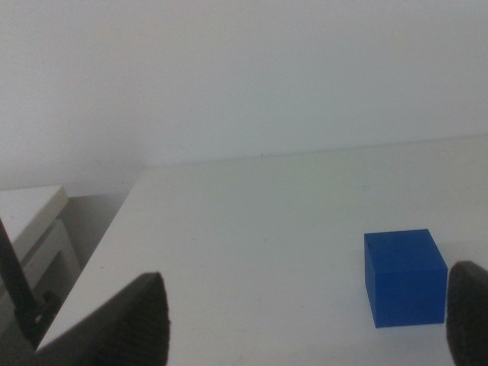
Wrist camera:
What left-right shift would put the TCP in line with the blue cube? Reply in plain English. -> Should be 7.3 cm right.
